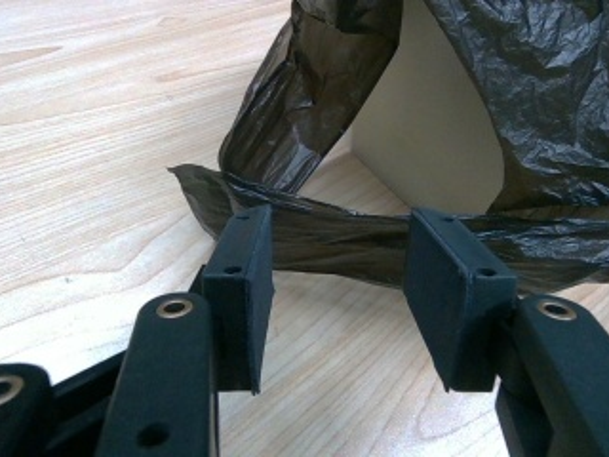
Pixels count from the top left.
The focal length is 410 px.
<question>Say the depth of the bag at [337, 244]. Answer in millimeters. No need to be exact. Leave out the unit.</question>
<answer>126</answer>
<question>how far apart the bag at [337, 244] and the point at [493, 324]
Answer in millimeters. No need to be exact. Leave out the unit.</question>
<answer>57</answer>
<question>Please report the distance between the lens and the point at [438, 216]. Answer in millimeters. No need to be exact. Leave out the unit.</question>
<answer>98</answer>
<question>Between the point at [126, 134] and the point at [179, 431], which is nearer the lens?</question>
<answer>point at [179, 431]</answer>
